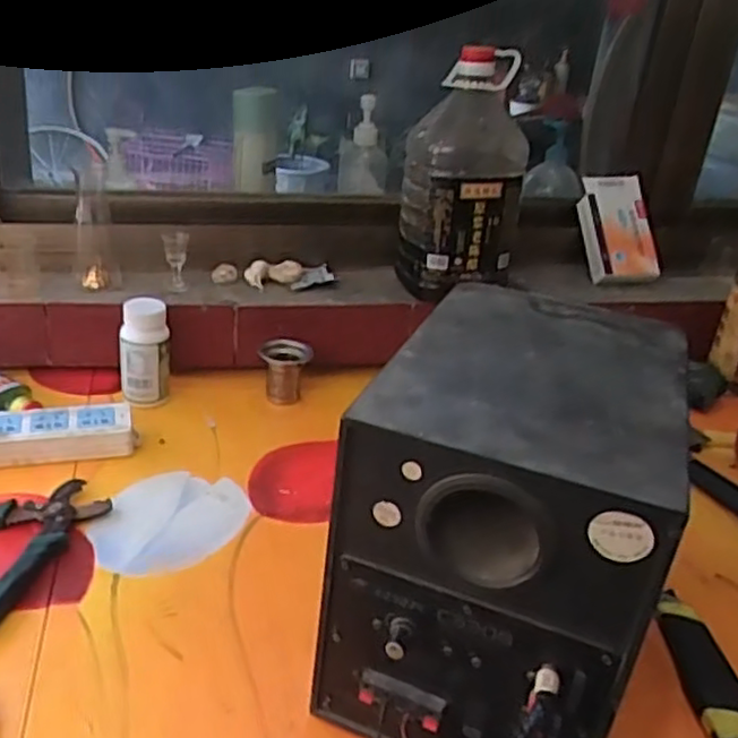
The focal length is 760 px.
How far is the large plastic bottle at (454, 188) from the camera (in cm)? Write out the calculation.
Opposite edges: (467, 44), (440, 299)
Actual size ~ 28.2 cm
Size in pixels = sqrt((467 - 440)**2 + (299 - 44)**2) = 256 px
Depth = focal length * actual size / size in pixels = 760 * 28.2 / 256 = 83.7 cm
